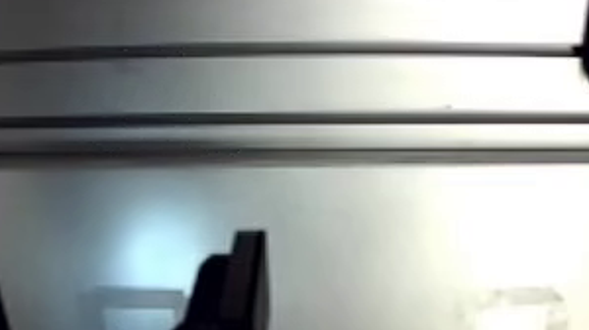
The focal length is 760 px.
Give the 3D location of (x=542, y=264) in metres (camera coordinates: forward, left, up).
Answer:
(0.557, -0.191, -0.077)

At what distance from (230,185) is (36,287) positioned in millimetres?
186

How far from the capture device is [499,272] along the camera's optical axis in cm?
56.1

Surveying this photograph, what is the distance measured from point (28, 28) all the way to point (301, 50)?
0.188 m

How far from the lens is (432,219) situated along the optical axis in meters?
0.540

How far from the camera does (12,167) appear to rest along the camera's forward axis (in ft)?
1.716

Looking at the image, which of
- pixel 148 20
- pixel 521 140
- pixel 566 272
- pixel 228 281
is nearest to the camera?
pixel 228 281

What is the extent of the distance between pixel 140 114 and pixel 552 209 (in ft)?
1.002

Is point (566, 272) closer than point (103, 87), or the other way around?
point (103, 87)

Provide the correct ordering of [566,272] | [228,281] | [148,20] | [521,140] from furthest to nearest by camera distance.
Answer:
1. [566,272]
2. [521,140]
3. [148,20]
4. [228,281]

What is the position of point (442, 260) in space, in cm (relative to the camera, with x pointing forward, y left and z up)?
(55.6, -11.1, -7.2)

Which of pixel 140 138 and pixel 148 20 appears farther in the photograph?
pixel 140 138

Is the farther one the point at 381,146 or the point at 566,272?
the point at 566,272

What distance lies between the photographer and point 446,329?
58.6cm

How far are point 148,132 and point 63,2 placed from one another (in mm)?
109

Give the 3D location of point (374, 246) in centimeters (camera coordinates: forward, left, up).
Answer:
(55.0, -5.8, -6.0)

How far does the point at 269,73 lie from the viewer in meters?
0.501

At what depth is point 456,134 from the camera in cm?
52.0

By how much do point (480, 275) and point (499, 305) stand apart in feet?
0.113

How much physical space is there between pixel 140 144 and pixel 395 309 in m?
0.232

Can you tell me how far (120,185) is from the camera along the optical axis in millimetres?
528

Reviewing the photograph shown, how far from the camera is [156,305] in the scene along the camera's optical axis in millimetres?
577

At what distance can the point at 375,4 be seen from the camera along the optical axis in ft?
1.570
